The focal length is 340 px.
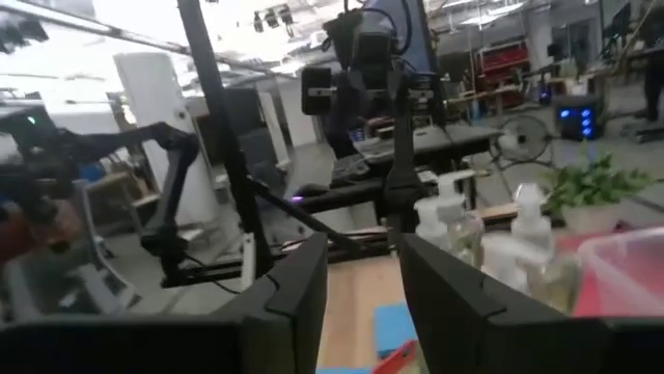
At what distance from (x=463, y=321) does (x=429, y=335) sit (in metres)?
0.020

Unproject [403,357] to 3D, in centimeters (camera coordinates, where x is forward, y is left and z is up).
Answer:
(43.0, -9.3, -21.6)

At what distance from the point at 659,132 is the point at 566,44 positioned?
68.37 inches

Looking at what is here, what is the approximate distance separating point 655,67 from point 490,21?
1.785 metres

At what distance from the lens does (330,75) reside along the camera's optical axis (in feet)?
1.486

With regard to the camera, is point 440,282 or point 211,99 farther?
point 211,99

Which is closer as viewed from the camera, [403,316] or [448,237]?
[448,237]

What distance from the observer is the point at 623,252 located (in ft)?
1.076

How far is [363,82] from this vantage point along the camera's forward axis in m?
0.451

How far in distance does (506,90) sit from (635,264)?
4438 mm

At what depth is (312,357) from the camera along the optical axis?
0.256 ft

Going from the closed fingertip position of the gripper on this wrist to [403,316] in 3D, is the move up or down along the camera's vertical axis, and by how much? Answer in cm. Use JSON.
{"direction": "down", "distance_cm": 18.0}

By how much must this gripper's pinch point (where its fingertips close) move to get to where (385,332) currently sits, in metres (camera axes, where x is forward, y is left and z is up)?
(0.390, -0.071, -0.195)

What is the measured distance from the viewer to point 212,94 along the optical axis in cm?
63.8

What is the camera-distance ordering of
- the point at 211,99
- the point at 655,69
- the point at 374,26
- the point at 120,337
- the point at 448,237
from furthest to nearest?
the point at 655,69
the point at 211,99
the point at 374,26
the point at 448,237
the point at 120,337

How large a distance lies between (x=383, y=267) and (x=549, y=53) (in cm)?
468.1

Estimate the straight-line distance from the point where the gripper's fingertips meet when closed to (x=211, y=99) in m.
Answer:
0.615

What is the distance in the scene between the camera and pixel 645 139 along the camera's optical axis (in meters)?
2.929

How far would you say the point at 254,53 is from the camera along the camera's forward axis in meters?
3.769

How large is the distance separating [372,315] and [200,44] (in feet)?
1.863

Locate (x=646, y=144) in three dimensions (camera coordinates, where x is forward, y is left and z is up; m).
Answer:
(2.803, -2.670, 0.384)

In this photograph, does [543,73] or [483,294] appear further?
[543,73]

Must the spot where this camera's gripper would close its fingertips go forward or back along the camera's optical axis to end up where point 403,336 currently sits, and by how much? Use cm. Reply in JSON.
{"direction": "forward", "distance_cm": 37.4}

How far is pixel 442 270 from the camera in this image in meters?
0.076

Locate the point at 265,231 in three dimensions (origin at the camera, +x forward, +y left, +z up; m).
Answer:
(0.751, 0.148, -0.091)

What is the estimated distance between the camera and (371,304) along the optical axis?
0.588 metres

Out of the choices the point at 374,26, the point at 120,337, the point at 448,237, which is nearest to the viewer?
the point at 120,337
